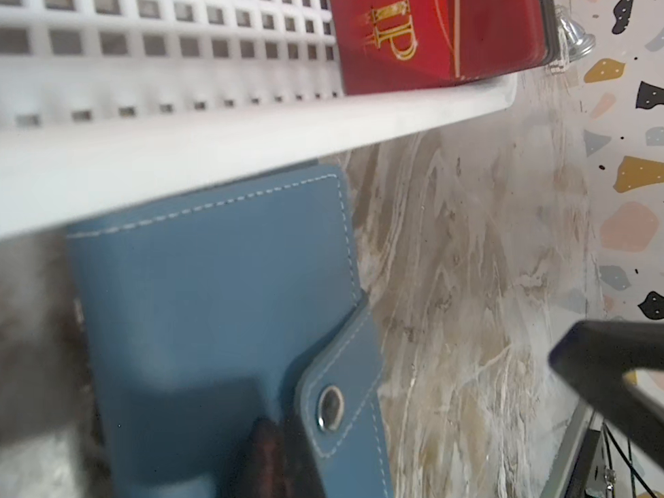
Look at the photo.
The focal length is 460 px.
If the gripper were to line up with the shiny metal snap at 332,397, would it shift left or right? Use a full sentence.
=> To grasp the shiny metal snap at 332,397, the jaws have to slide right.
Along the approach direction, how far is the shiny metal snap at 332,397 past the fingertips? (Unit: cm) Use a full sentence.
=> The approach depth from the fingertips to the shiny metal snap at 332,397 is about 1.7 centimeters.
